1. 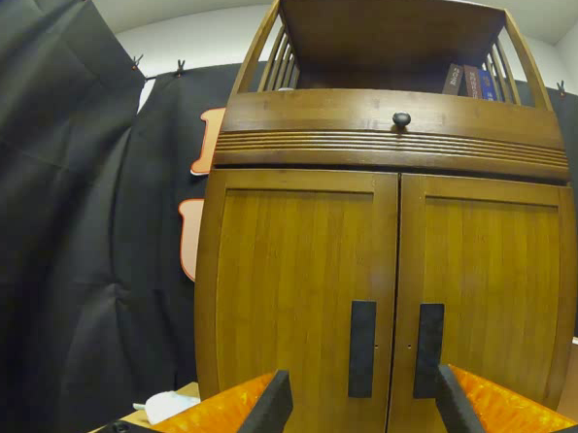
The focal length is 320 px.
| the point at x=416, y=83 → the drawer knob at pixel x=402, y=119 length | 56.3 cm |
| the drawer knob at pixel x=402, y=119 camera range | 40.7 cm |
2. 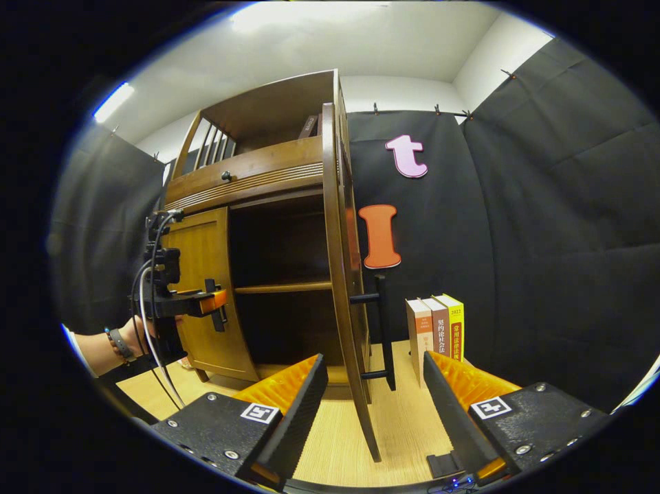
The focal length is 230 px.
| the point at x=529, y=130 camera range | 50.1 cm |
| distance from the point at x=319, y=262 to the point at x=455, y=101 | 173.8 cm |
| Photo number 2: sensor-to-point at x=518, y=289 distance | 68.5 cm |
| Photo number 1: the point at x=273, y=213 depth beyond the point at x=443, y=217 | 6.0 cm |
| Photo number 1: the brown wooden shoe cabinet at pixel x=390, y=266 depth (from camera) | 38.8 cm |
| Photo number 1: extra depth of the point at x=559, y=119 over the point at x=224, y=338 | 37.3 cm |
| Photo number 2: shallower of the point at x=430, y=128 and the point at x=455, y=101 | The point at x=430, y=128 |
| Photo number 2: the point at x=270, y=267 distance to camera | 87.4 cm |
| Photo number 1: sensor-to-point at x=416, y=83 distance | 82.3 cm |
